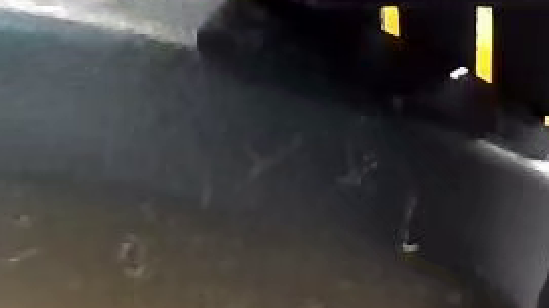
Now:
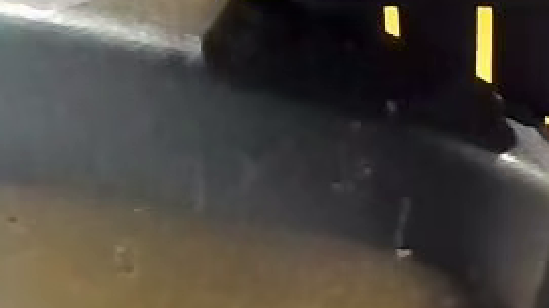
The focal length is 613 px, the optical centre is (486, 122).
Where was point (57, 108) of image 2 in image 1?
moved
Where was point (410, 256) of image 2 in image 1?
moved
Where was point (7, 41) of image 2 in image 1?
moved
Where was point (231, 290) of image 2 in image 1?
moved
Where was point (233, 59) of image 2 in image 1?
on the gripper
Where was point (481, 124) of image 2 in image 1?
on the gripper
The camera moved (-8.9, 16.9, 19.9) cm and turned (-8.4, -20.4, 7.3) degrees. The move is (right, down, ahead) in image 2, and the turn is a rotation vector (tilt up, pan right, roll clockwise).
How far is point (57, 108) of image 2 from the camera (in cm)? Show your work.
Same point in image 1: it moved, so can't triangulate
Estimated depth ≈ 7.7 cm
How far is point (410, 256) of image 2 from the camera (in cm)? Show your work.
Same point in image 1: it moved, so can't triangulate
Estimated depth ≈ 8.5 cm
